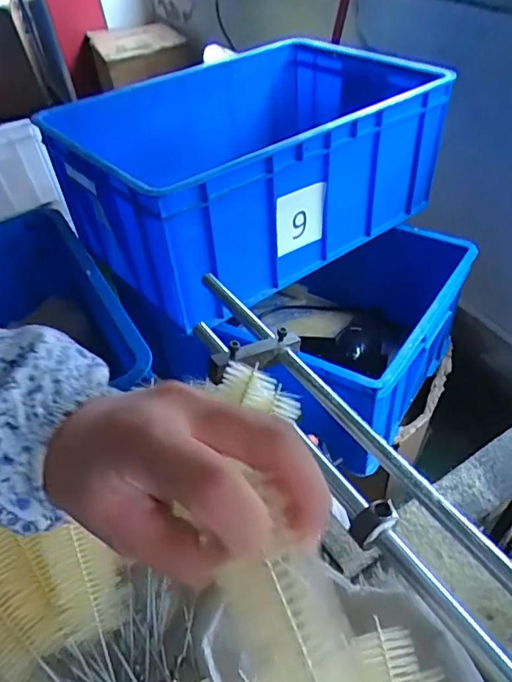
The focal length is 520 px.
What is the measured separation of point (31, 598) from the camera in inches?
13.92

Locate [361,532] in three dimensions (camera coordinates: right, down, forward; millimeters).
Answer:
(70, 128, 349)

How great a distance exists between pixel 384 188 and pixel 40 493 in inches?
34.54

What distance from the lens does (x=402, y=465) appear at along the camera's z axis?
15.71 inches

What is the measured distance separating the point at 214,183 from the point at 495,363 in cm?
93.4

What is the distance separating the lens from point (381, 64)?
106.0cm

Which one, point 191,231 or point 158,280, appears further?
point 158,280

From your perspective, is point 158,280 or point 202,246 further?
point 158,280

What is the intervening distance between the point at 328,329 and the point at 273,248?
0.341m

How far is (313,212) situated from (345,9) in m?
0.744

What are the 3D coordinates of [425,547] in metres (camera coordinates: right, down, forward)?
(0.148, 0.180, 0.457)

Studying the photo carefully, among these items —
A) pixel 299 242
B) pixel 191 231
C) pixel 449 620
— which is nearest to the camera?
pixel 449 620

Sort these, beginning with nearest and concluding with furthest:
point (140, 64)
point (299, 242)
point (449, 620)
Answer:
point (449, 620)
point (299, 242)
point (140, 64)

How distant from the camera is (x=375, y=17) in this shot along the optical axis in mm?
1240

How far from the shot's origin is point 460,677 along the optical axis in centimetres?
34.5

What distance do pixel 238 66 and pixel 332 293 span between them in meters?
0.533

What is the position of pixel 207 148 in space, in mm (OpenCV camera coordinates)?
(-110, -437, 1189)

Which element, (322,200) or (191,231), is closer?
(191,231)

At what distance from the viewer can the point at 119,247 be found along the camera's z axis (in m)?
0.846

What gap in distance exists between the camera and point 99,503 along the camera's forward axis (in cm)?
18.3

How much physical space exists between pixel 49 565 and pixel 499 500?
385mm

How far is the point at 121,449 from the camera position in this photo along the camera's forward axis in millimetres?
171

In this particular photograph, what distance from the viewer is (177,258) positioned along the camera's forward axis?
2.386 feet
